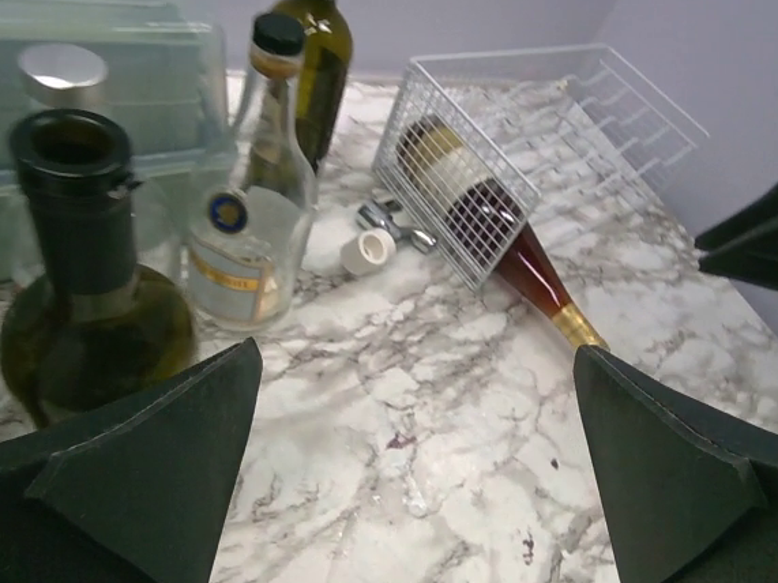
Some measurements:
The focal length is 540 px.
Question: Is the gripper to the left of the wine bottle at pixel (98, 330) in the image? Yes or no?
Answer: No

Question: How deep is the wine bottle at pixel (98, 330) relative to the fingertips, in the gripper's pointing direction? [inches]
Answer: 1.3 in

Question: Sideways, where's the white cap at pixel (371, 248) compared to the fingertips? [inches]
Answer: Left 2.3 in

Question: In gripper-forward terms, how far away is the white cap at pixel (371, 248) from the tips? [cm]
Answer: 27.7 cm

